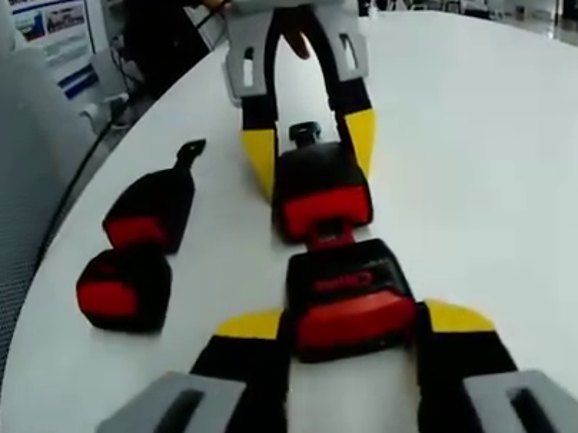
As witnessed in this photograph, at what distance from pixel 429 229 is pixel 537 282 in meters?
0.069

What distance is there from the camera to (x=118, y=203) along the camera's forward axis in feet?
0.587

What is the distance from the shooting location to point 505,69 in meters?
0.357

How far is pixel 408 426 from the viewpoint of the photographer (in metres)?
0.086

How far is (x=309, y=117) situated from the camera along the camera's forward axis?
30.1 cm

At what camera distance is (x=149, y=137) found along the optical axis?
13.80 inches

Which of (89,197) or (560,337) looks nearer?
(560,337)

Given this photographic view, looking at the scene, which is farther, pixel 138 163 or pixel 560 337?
pixel 138 163

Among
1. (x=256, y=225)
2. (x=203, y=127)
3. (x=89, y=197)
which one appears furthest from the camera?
(x=203, y=127)

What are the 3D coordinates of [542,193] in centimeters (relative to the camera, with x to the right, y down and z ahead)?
(17.0, -0.9, 15.0)

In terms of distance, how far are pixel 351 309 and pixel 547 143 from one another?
9.52 inches

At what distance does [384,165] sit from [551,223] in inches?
5.01

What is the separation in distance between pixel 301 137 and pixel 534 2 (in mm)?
6295

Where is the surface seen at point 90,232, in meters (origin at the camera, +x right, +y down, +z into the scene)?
(-0.171, 0.020, 0.217)

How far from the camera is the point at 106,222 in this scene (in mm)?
165

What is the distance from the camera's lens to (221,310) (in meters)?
0.145

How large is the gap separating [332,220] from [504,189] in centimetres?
12.1

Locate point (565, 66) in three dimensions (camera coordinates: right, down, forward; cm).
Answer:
(56.0, -29.5, 36.1)

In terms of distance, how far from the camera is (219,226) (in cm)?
19.5

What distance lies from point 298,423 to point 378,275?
0.226 ft

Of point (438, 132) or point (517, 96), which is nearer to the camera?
point (438, 132)

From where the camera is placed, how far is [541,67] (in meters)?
0.355

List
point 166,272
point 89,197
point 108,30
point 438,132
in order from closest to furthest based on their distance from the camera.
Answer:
point 166,272
point 438,132
point 89,197
point 108,30
